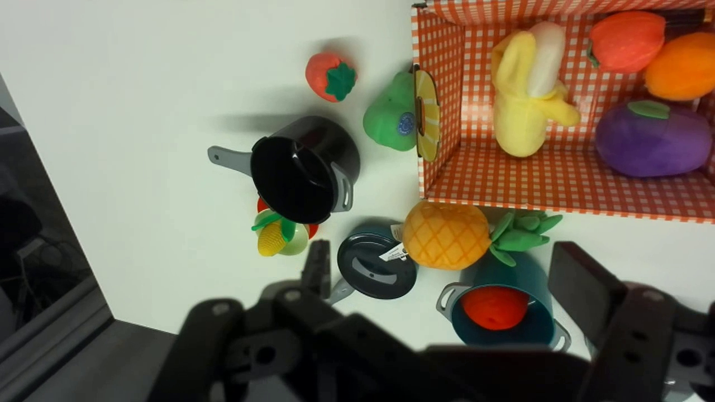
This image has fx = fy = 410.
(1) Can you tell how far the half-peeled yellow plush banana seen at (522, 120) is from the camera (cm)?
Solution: 37.3
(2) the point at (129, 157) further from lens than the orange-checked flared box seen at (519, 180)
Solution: Yes.
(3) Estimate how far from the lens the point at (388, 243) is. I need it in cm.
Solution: 53.7
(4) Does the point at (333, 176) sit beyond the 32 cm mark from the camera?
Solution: Yes.
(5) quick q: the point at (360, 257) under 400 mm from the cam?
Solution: No.
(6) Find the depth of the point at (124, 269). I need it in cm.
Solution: 86.9
